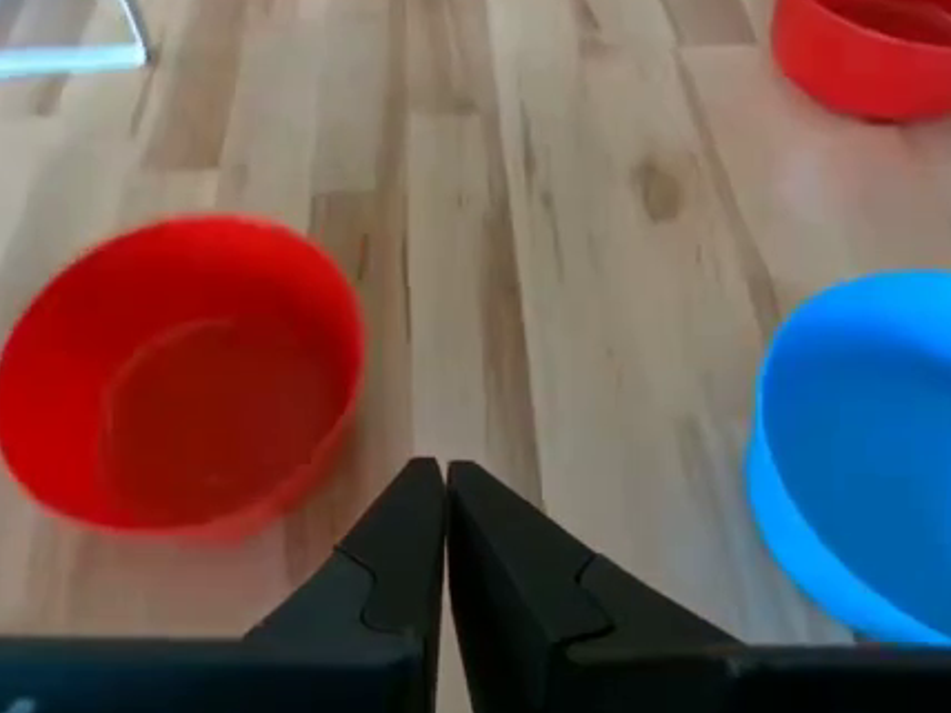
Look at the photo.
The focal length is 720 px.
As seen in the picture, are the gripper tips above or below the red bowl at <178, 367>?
below
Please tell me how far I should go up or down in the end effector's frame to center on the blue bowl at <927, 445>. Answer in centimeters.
5.1 cm down
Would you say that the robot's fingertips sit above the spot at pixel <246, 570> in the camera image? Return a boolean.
true
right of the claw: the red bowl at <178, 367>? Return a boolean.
false
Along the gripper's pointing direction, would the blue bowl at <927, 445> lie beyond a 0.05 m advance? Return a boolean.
true
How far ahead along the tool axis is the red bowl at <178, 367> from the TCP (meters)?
approx. 0.166 m
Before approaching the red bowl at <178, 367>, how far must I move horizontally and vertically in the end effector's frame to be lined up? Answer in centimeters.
9.2 cm to the left, 3.8 cm down
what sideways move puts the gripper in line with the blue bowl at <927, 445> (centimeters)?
17.3 cm to the right
